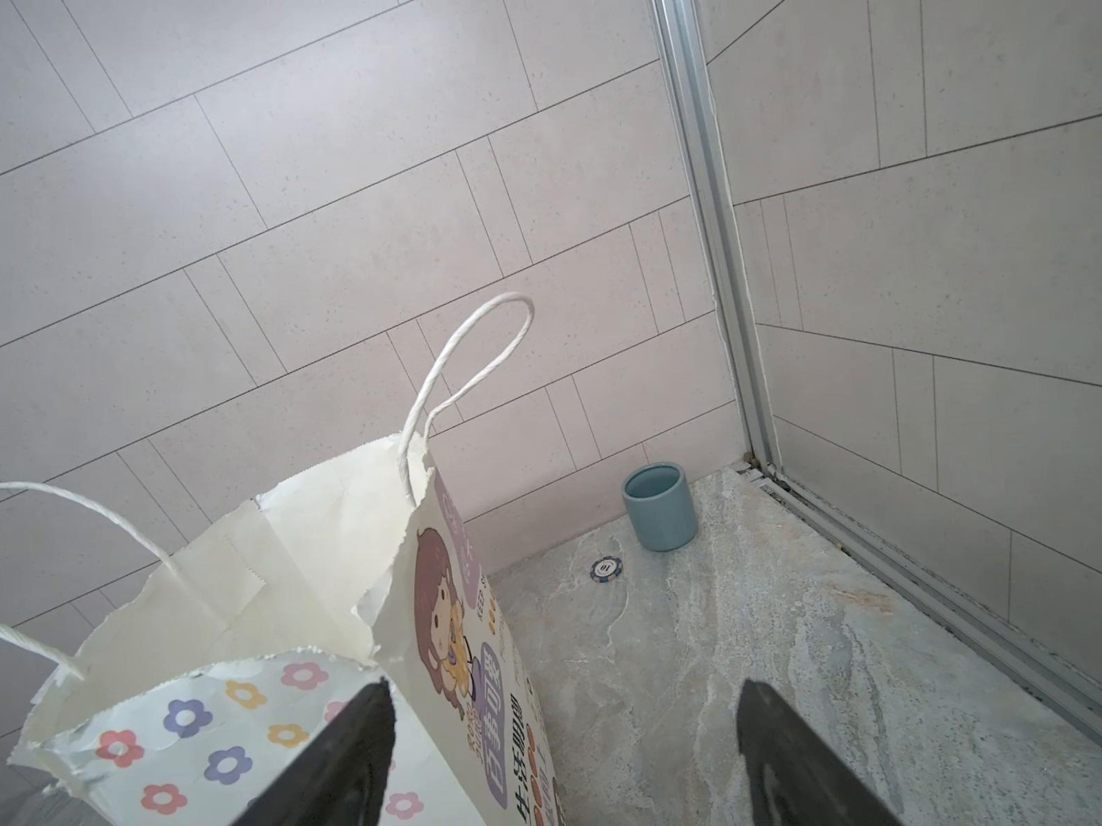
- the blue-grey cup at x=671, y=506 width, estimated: 7.1cm.
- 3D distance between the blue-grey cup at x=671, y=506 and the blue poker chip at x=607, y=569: 10.7cm.
